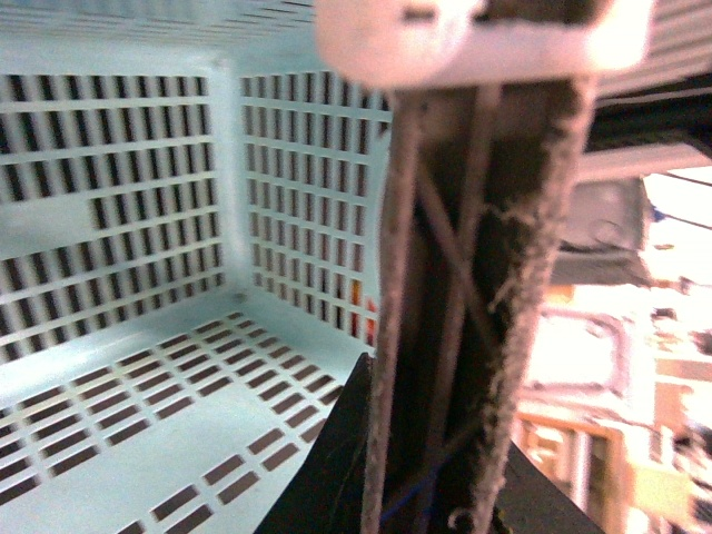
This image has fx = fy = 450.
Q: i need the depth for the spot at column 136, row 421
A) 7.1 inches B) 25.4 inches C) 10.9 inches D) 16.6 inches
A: C
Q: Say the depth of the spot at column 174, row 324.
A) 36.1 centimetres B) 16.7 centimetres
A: A
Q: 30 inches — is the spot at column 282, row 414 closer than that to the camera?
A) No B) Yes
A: B
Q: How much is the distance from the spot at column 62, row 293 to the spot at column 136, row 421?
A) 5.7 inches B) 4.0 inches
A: B
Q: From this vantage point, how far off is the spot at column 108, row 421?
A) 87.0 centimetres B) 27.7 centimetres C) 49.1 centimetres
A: B
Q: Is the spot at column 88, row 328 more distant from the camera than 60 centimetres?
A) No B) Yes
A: A
